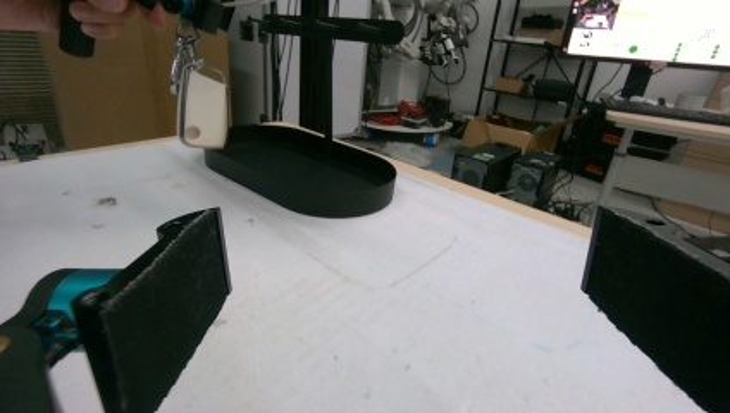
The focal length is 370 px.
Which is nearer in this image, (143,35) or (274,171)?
(274,171)

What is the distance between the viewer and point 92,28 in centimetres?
29.3

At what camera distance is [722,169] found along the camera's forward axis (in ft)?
4.759

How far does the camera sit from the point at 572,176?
8.149 ft

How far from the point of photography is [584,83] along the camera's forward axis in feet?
8.865

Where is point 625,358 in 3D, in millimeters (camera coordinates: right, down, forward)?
(177, 102, 250)

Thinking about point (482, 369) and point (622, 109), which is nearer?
point (482, 369)

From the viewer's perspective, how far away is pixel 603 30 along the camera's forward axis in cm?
139.2

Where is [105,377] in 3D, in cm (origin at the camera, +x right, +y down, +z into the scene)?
(-3.8, 2.5, 5.5)

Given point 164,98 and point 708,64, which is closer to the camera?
point 708,64

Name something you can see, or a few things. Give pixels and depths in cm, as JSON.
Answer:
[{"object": "cream tag", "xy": [205, 107], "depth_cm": 31.8}, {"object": "black oval tray", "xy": [302, 178], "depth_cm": 49.4}]

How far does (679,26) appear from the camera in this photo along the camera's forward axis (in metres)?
1.272

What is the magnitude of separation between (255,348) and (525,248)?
273 mm

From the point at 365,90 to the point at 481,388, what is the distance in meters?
2.984

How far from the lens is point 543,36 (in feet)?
8.733

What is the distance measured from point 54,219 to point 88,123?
4.953ft

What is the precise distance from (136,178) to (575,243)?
51.1 centimetres

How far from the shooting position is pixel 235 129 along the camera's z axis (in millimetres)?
583
